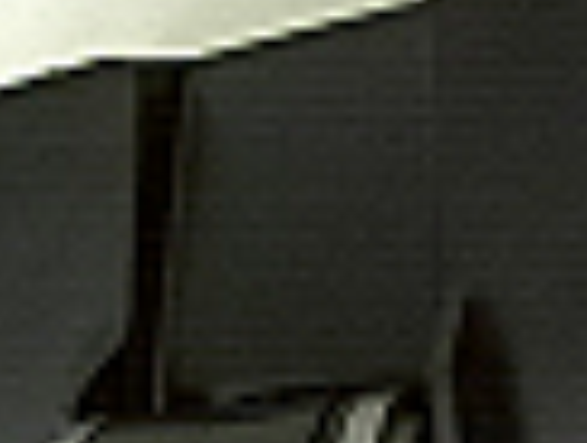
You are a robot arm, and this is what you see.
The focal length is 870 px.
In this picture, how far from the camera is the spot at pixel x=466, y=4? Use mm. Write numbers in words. Four hundred fifty-nine millimetres
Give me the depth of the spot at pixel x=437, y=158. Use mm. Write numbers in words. Four hundred forty-one millimetres
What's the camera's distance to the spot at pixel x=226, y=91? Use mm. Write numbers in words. Five hundred eighty-three millimetres
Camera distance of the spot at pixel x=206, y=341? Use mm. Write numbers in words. Five hundred eighteen millimetres
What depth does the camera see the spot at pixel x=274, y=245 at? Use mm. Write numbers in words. Five hundred nineteen millimetres
